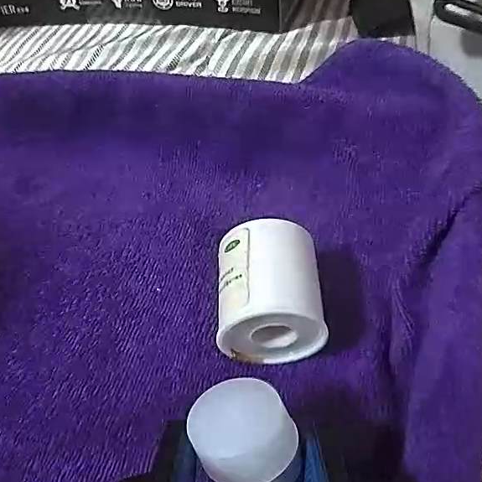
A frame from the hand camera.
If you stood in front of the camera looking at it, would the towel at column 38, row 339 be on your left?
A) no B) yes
A
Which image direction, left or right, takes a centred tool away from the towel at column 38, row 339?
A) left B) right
B
